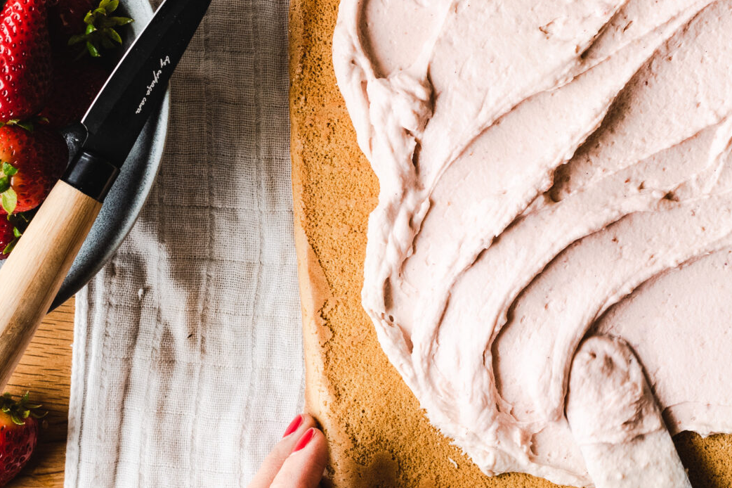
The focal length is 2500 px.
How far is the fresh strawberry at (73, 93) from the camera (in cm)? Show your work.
Edge pixels: (85, 58), (61, 130)
Physical size ≈ 2.8 cm
Apparent size = sqrt((85 - 61)^2 + (130 - 58)^2) = 76 px
Depth = focal length * physical size / apparent size = 2500 * 2.8 / 76 = 92.1 cm
